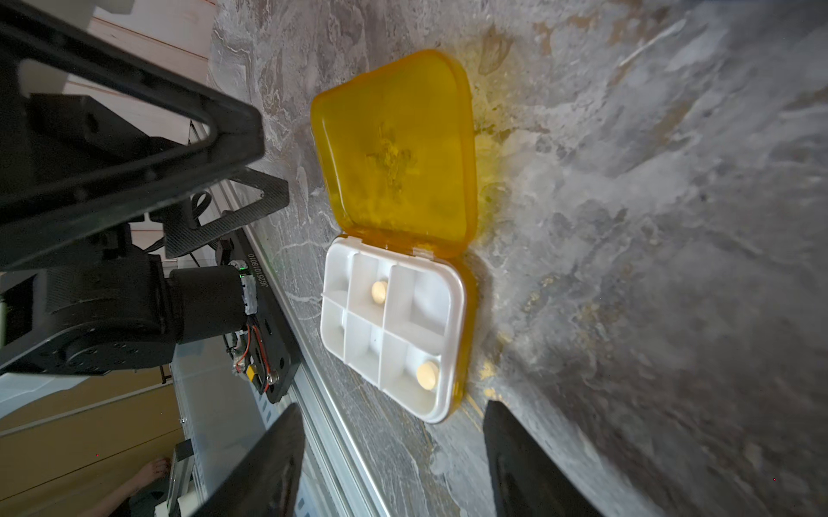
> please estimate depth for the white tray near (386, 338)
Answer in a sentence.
From the look of it, the white tray near (386, 338) is 135 millimetres from the camera.
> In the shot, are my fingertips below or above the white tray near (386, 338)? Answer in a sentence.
In the shot, the fingertips are below the white tray near (386, 338).
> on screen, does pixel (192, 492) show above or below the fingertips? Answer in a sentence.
Pixel (192, 492) appears below the fingertips in the image.
